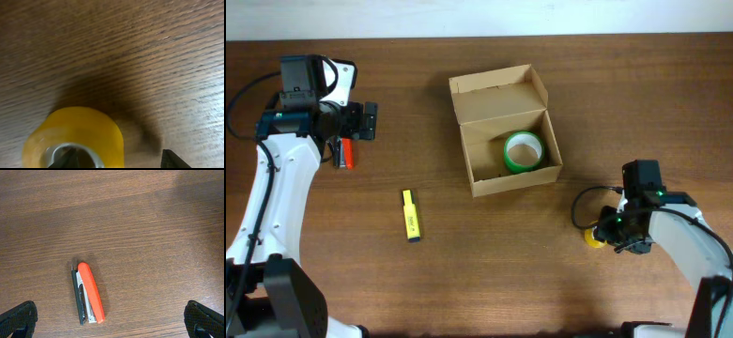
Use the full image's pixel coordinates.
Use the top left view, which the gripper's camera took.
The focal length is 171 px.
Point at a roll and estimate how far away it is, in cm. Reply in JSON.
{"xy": [80, 145], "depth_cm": 7.9}
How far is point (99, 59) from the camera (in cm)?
8.3
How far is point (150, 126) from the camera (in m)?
0.10
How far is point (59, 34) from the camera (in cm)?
7.9
